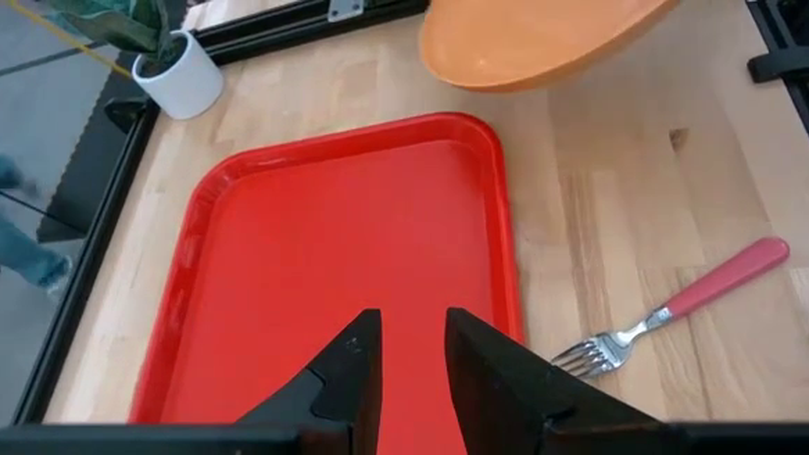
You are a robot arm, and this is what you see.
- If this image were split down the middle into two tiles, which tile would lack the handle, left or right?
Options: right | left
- left
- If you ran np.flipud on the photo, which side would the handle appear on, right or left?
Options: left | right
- right
